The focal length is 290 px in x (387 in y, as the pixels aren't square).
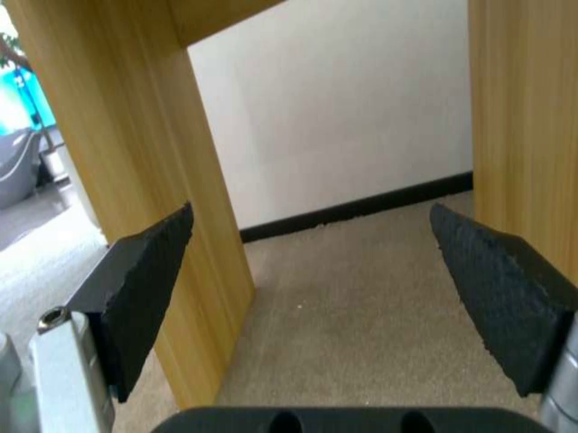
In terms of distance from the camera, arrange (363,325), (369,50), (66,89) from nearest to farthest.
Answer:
(66,89) < (363,325) < (369,50)

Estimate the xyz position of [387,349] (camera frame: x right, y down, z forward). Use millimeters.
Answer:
(201, 212, 607)

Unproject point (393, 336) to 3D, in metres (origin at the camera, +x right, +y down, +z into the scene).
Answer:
(0.220, 0.197, 0.625)

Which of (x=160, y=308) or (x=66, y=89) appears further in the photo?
(x=66, y=89)

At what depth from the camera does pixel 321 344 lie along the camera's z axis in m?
0.667

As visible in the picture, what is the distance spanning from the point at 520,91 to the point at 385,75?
0.484m

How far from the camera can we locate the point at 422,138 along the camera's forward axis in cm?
93.7

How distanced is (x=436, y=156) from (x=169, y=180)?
31.62 inches

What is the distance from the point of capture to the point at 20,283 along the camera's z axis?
1.675m

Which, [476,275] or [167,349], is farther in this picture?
[167,349]

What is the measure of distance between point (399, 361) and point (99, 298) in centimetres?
60.0

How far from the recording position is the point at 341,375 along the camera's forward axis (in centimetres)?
59.2

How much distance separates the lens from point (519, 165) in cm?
49.3

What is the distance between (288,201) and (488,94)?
670mm

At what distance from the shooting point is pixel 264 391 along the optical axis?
619 mm

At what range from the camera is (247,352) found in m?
0.720

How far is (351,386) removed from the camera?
0.567 metres

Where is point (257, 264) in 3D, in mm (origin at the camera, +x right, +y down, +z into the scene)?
(-116, 131, 1020)

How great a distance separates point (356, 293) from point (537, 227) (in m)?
0.396

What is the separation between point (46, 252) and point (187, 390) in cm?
211.7

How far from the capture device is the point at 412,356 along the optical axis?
577mm

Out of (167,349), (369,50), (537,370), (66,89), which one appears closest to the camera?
(537,370)

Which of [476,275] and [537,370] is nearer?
[537,370]
